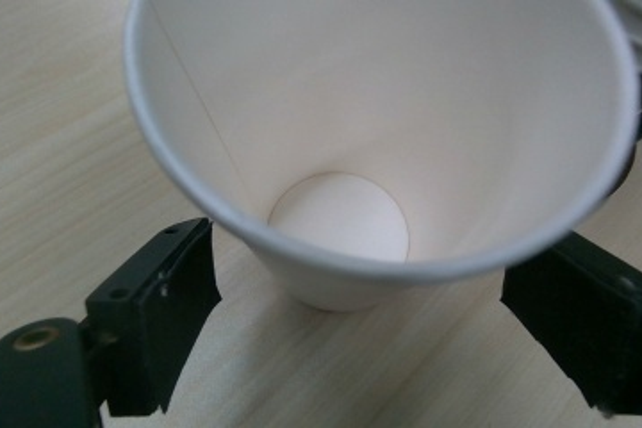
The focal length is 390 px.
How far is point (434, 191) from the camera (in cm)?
13.6
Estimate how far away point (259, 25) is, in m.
0.098
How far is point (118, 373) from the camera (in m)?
0.065
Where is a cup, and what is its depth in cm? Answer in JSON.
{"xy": [382, 134], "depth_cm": 14.2}
